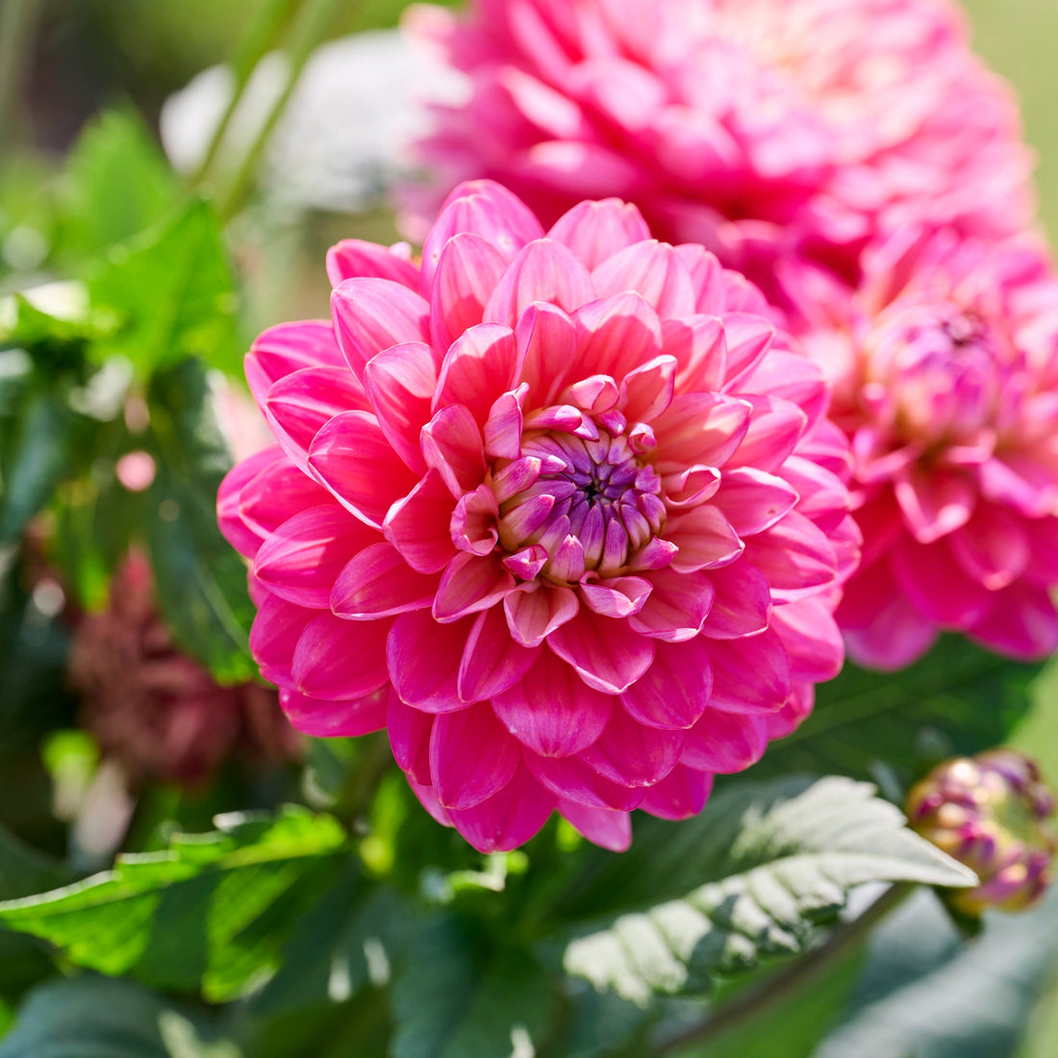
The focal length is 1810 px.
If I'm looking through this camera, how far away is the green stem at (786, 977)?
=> Roughly 33 cm
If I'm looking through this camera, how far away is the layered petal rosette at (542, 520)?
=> Roughly 27 cm
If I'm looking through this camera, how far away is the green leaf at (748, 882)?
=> Roughly 29 cm
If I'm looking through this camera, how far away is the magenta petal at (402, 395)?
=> Roughly 26 cm
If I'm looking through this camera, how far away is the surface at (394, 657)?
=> Roughly 26 cm
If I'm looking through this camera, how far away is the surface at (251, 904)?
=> Roughly 32 cm
